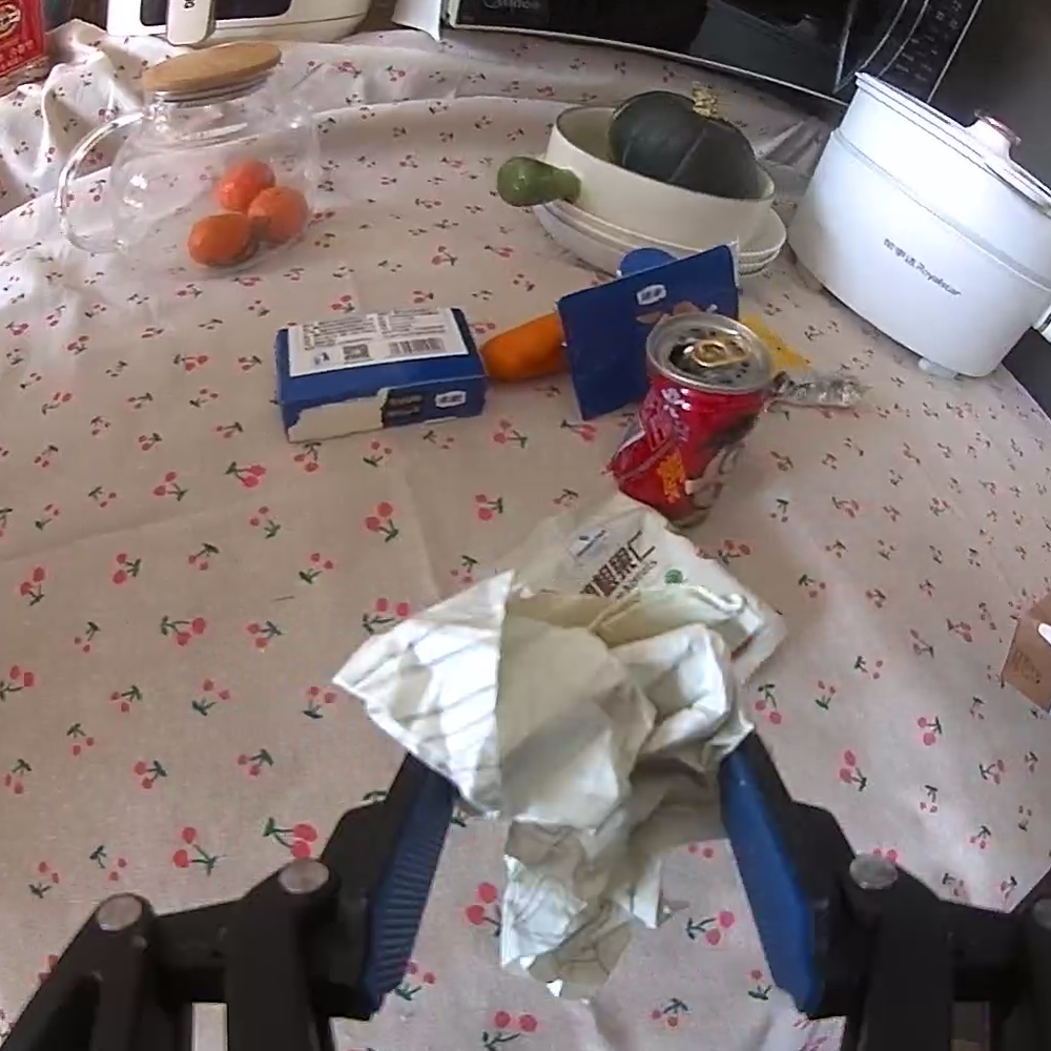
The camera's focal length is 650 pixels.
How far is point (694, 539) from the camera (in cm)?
28.3
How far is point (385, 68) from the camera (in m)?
0.342
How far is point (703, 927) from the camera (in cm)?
19.6
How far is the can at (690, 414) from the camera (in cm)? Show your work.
Actual size ≈ 4.1 cm
Opposite edges: (647, 391), (744, 444)
Apparent size = √((744 − 647)² + (444 − 391)²) = 111 px
Depth = focal length × actual size / apparent size = 650 × 4.1 / 111 = 24.0 cm
